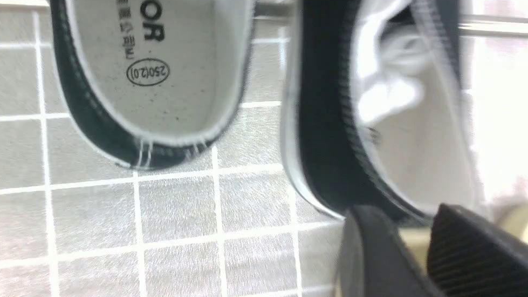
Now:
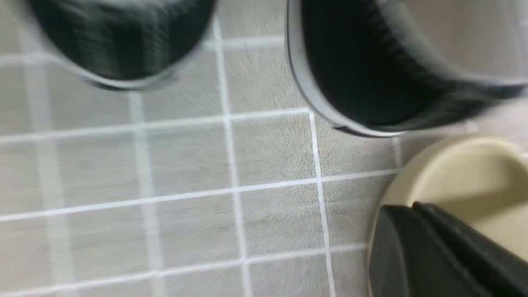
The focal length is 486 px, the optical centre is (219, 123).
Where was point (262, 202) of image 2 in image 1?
[244, 248]
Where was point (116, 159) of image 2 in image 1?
[113, 209]
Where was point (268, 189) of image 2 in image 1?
[249, 236]
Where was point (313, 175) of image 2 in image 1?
[289, 222]
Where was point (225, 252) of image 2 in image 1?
[208, 294]
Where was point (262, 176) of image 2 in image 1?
[244, 225]
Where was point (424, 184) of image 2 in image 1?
hidden
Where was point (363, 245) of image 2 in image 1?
[331, 286]
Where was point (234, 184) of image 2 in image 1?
[219, 232]
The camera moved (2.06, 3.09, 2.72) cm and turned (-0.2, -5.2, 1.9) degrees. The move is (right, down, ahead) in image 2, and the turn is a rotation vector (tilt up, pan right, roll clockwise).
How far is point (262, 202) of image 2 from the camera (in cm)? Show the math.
In image 1: (244, 248)
Lens distortion: small
With the camera's turn undone = (244, 248) rotated by (0.2, 5.2, -1.9) degrees = (293, 246)
Shift in y = 246 - 202 = 44 px
Pixels from centre = 246 - 123 = 123 px
Depth = (focal length * move down - pixels from centre * move ahead) / shift = (486 * 3.09 - 123 * 2.72) / 44 = (1501.74 - 334.56) / 44 = 1167.18 / 44 = 26.5 cm
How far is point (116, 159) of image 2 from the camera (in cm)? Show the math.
In image 1: (113, 209)
Lens distortion: small
With the camera's turn undone = (113, 209) rotated by (0.2, 5.2, -1.9) degrees = (161, 209)
Shift in y = 209 - 159 = 50 px
Pixels from centre = 209 - 123 = 86 px
Depth = (focal length * move down - pixels from centre * move ahead) / shift = (486 * 3.09 - 86 * 2.72) / 50 = (1501.74 - 233.92) / 50 = 1267.82 / 50 = 25.4 cm
